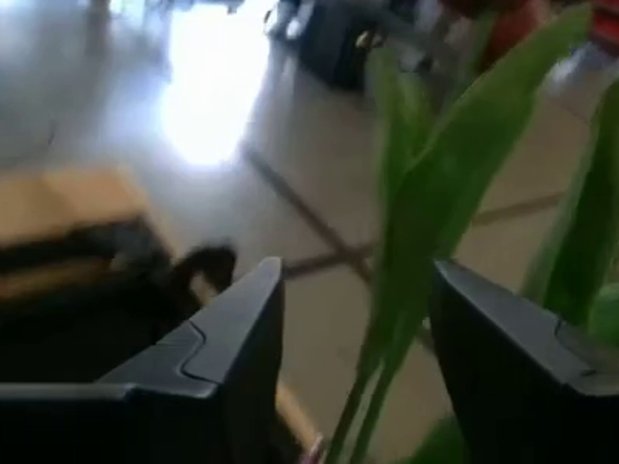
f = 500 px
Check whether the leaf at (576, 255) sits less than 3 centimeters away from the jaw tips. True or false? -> False.
